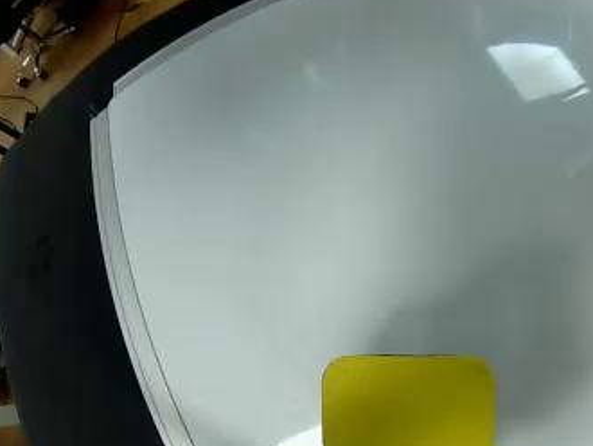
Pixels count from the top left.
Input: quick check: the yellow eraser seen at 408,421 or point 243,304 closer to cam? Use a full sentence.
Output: In the comparison between the yellow eraser seen at 408,421 and point 243,304, the closer to the camera is the yellow eraser seen at 408,421.
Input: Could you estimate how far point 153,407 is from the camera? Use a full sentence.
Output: Looking through the camera, point 153,407 is about 6.7 in away.
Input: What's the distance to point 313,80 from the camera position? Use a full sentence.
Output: The depth at point 313,80 is 7.8 in.
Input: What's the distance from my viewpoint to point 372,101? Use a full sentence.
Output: The range from the camera to point 372,101 is 7.3 in.
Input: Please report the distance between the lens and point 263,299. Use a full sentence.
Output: In this image, the depth of point 263,299 is roughly 6.6 in.
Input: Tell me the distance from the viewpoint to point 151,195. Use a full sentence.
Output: Looking through the camera, point 151,195 is about 8.1 in away.
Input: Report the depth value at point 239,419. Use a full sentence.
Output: Along the camera's viewing axis, point 239,419 is 6.1 in out.
